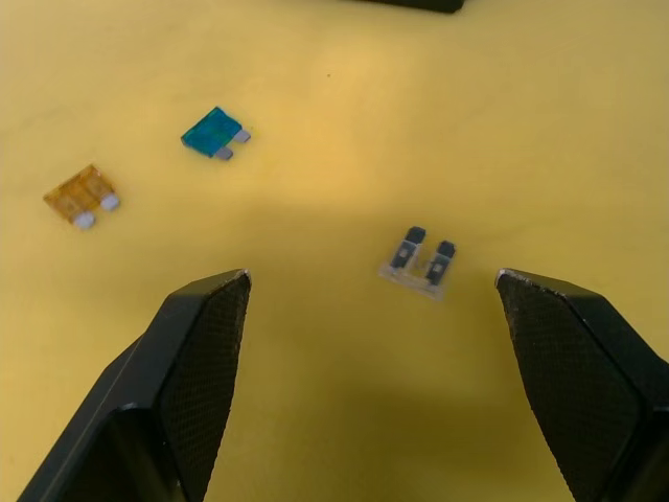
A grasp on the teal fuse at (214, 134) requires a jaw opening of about 1.7 centimetres.
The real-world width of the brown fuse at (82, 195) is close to 1.9 centimetres.
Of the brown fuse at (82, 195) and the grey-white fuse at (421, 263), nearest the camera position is the grey-white fuse.
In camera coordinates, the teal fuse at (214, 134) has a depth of 14.5 centimetres.
